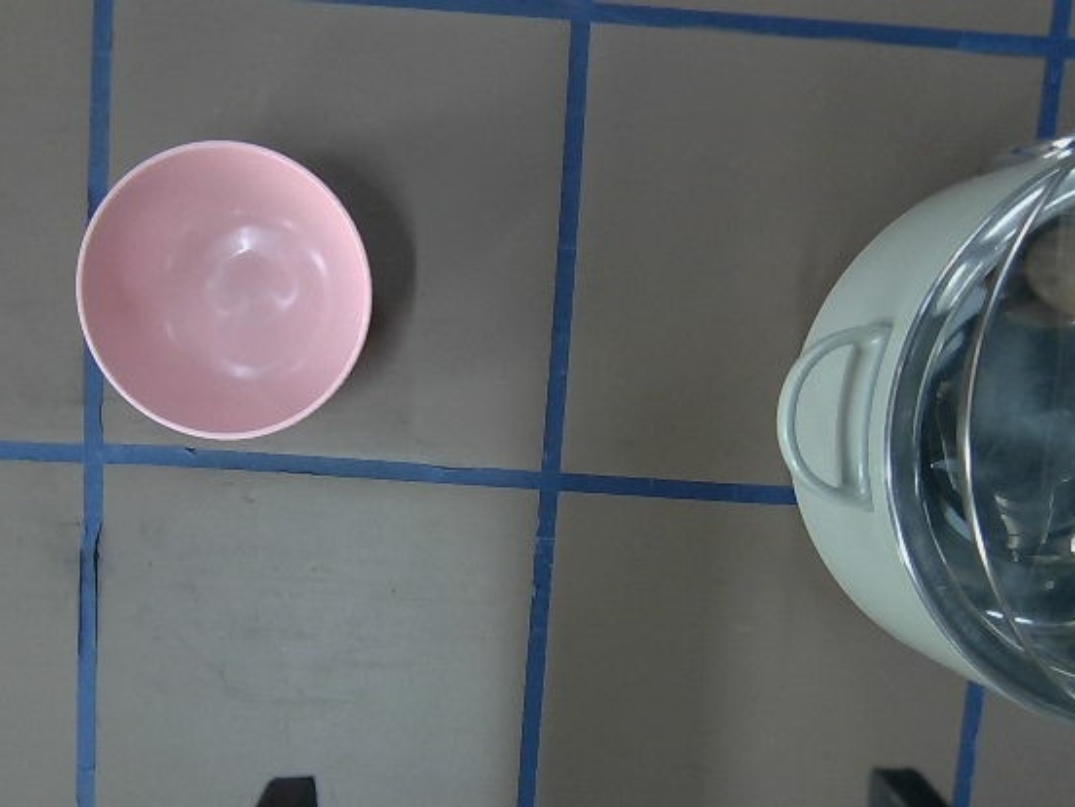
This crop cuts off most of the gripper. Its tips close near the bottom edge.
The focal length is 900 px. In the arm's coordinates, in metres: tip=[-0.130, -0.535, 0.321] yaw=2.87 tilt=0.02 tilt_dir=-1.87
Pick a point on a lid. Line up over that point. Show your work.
Lid: pixel (1044, 408)
Spot straight below the gripper: (539, 526)
Error right in the picture ≈ 0.242 m
Error up in the picture ≈ 0.062 m
Picture right, in the arm's axes = (cos(yaw), sin(yaw)) = (cos(2.87), sin(2.87)) = (-0.963, 0.268)
Picture up, in the arm's axes = (-sin(yaw), cos(yaw)) = (-0.268, -0.963)
Move = error right * picture right + error up * picture up = 0.242 * (-0.963, 0.268) + 0.062 * (-0.268, -0.963) = (-0.250, 0.005) m
Target = tip + move = (-0.130, -0.535) + (-0.250, 0.005) = (-0.380, -0.530) m
Length of the move = sqrt((-0.250)^2 + 0.005^2) = 0.250 m
Lined up before moving (within 0.02 m)? 0.250 >= 0.02, so no
